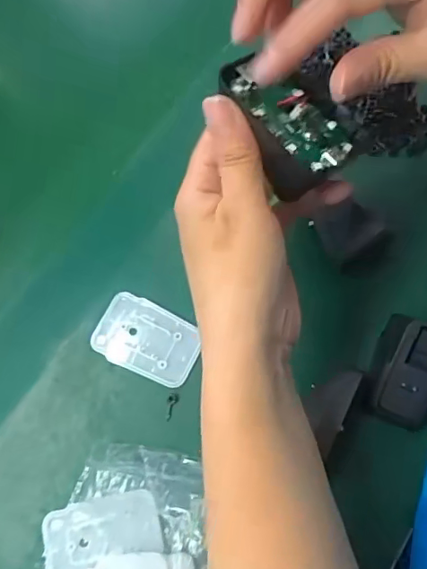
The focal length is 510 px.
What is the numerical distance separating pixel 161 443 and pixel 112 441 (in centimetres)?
3.0

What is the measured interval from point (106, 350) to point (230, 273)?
0.526 feet

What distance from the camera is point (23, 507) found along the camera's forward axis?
34.2 centimetres

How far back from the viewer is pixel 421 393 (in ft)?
0.99

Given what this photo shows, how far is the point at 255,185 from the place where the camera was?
0.722 feet

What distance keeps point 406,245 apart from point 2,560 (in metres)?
0.32

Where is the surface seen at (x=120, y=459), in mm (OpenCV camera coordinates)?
(-55, 108, 332)

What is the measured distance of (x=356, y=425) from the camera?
0.31 metres

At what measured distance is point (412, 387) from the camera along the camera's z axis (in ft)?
1.00

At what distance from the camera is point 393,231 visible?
1.043 ft

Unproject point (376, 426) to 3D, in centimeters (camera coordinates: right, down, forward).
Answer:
(10.3, 8.7, 31.2)

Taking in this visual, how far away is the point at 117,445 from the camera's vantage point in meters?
0.33

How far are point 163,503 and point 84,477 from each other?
5.5 cm

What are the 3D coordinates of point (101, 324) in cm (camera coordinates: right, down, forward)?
(-7.2, 2.6, 35.5)

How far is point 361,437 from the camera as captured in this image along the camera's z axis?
30.7cm

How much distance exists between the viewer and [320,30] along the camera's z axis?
0.19m

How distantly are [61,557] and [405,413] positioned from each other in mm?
224
